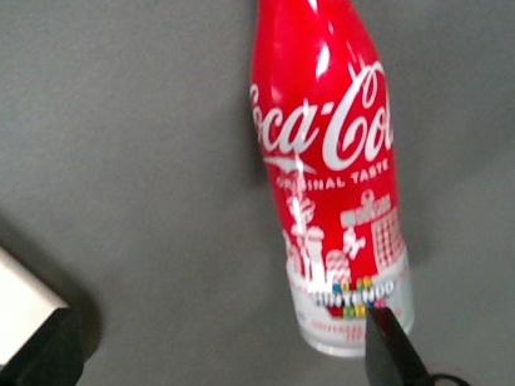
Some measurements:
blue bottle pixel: Not in view.
coke bottle position in the image: <327, 119>
